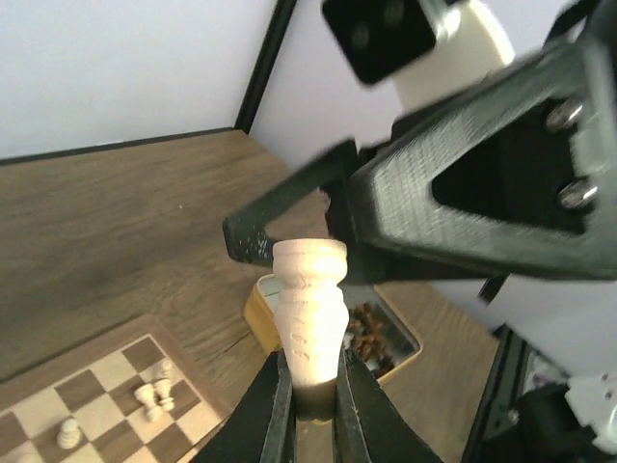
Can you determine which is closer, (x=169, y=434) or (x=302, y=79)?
(x=169, y=434)

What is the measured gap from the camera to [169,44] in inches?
25.38

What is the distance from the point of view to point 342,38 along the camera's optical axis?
6.09 inches

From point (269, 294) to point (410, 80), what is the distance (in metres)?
0.396

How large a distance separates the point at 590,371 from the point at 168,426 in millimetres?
732

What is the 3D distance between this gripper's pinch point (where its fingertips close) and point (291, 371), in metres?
0.020

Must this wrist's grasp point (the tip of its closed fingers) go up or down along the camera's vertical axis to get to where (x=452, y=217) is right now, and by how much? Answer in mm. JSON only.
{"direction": "up", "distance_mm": 38}

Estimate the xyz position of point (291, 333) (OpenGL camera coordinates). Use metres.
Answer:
(-0.004, -0.020, -0.077)

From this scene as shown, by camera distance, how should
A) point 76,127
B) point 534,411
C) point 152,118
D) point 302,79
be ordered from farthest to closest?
1. point 302,79
2. point 152,118
3. point 76,127
4. point 534,411

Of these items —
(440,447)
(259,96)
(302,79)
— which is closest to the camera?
(440,447)

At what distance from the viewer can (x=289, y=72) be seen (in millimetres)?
832

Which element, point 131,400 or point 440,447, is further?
point 440,447

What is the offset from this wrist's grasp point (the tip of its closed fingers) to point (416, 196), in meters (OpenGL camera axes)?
(0.021, 0.043, 0.017)

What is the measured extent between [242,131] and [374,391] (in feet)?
2.870

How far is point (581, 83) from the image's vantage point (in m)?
0.096

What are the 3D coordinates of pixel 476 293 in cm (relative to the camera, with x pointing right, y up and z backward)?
(32.8, -11.8, -75.1)

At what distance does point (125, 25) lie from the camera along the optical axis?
56.6 centimetres

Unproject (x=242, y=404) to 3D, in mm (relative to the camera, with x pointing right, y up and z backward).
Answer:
(-12, -29, -64)

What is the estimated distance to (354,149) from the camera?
0.169m

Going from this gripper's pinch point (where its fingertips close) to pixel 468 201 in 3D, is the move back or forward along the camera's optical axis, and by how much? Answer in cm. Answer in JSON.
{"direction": "forward", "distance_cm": 4.6}

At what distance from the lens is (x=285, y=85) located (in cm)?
84.7

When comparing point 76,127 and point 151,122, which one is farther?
point 151,122

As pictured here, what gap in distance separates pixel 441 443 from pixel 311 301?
1.652 ft

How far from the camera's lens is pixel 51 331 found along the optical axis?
386mm

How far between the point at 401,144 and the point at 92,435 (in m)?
0.363

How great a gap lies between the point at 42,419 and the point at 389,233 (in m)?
0.367

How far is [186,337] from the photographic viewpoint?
17.51 inches
